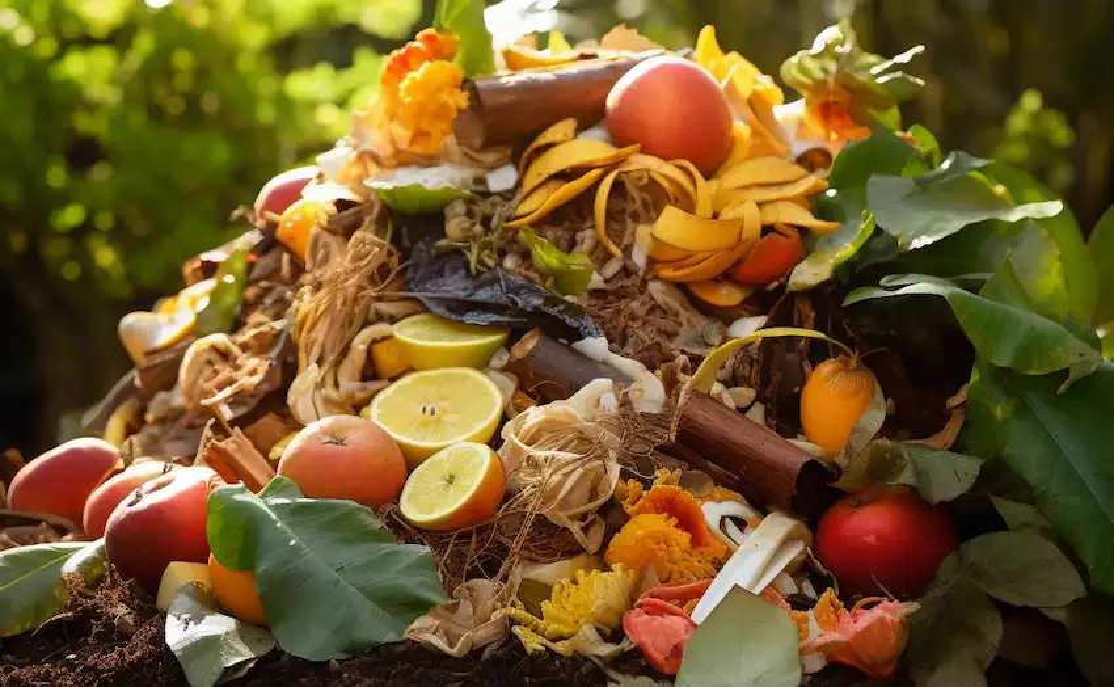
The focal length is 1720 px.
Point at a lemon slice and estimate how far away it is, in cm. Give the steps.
Location: (438, 411)
Edge pixels: (372, 421), (502, 400)
Span in the image = √((502 − 372)² + (421 − 400)²) = 132 px
Physical span ≈ 7.2 cm
Distance from the camera = focal length × physical span ÷ span in the image = 1720 × 7.2 ÷ 132 = 93.8 cm
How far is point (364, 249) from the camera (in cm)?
101.5
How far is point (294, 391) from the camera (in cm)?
97.3
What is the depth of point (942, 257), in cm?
97.8
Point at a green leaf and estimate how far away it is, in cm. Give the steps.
Location: (999, 327)
Edge pixels: (855, 290), (1096, 363)
Span in the image = √((1096 − 855)² + (363 − 290)²) = 252 px
Physical span ≈ 12.7 cm
Distance from the camera = focal length × physical span ÷ span in the image = 1720 × 12.7 ÷ 252 = 86.7 cm
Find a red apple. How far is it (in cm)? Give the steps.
Location: (885, 540)
Edge pixels: (817, 544), (958, 538)
Span in the image = √((958 − 817)² + (544 − 538)²) = 141 px
Physical span ≈ 7.2 cm
Distance from the camera = focal length × physical span ÷ span in the image = 1720 × 7.2 ÷ 141 = 87.8 cm
